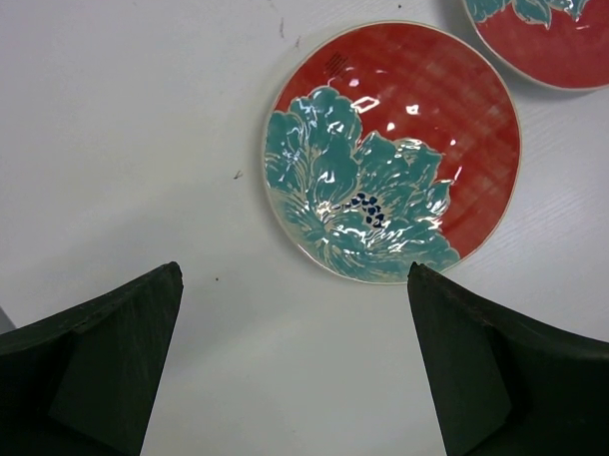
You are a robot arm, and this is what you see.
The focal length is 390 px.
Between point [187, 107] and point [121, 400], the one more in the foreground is point [121, 400].
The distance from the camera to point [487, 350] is 83 mm.
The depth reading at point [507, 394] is 75 mm.
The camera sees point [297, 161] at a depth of 329 mm.
